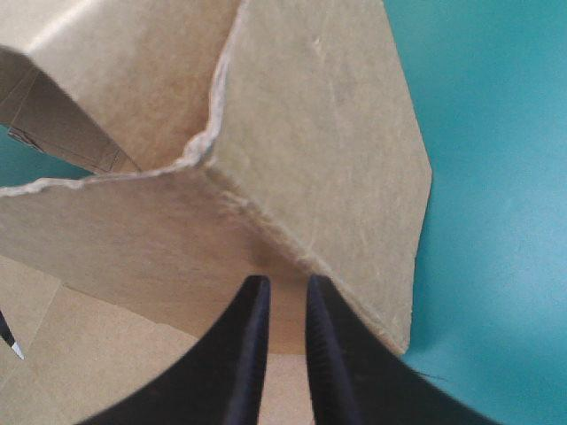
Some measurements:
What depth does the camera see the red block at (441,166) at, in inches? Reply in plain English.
I don't see a red block.
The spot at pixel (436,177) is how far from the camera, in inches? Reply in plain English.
That's 9.8 inches.
